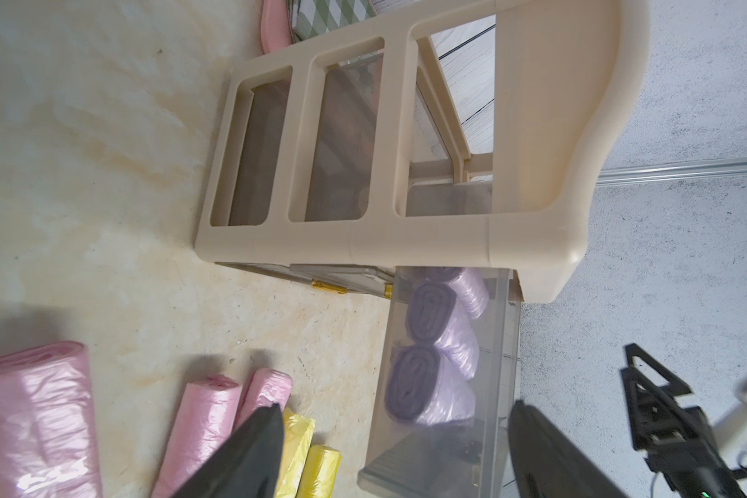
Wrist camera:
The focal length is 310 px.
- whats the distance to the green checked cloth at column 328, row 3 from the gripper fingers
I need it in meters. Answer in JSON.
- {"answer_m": 0.418}
